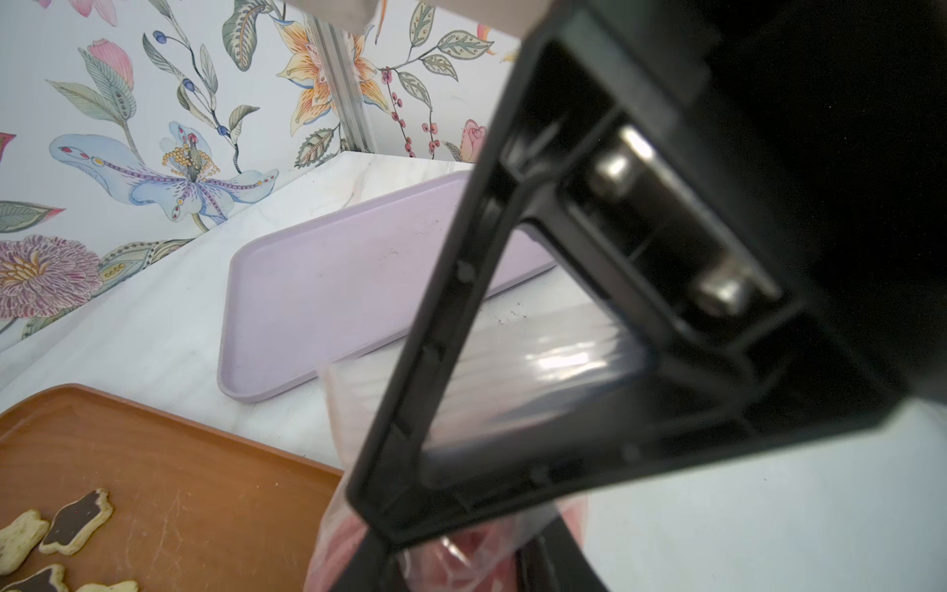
The horizontal and vertical correction to target the brown tray at (218,502) is one hundred forty-one millimetres to the left and ninety-seven millimetres down.
In the photo, the lilac tray at (327,284) is found to the left of the gripper.
The brown tray at (218,502) has a depth from the camera of one hundred eighty-seven millimetres.
The fingertips would draw even with the lilac tray at (327,284) after a forward move of two hundred twenty-four millimetres.
